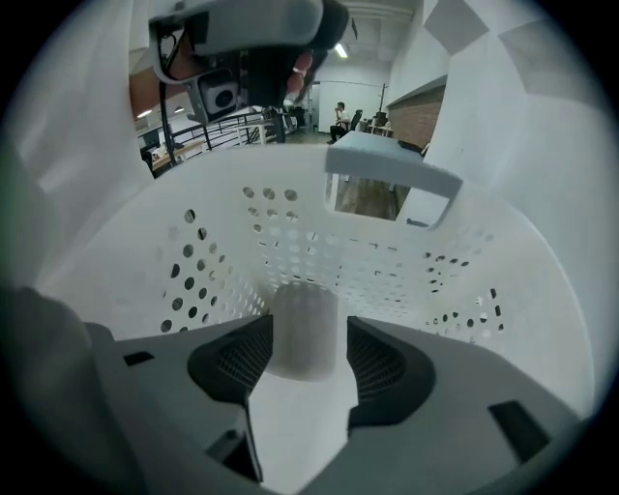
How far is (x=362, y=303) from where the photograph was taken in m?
0.163

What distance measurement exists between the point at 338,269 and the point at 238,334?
9.7cm

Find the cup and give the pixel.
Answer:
[305,324]

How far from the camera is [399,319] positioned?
0.171 m

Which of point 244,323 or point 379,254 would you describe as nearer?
point 244,323

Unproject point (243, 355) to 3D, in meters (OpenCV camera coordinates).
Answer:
(-0.035, 0.059, 0.062)

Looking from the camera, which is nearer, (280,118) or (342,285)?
(342,285)

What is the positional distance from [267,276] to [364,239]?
119mm

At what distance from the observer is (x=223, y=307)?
12.9cm

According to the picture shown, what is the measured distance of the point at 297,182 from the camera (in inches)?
3.39

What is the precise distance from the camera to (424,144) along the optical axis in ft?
3.847

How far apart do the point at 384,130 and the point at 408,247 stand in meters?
4.280

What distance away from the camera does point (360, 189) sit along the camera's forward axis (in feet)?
6.826

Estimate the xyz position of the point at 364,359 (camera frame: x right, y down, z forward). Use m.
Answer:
(0.033, 0.070, 0.070)

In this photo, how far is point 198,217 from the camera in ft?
0.290

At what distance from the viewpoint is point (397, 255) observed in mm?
106

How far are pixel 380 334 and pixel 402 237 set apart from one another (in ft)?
0.221
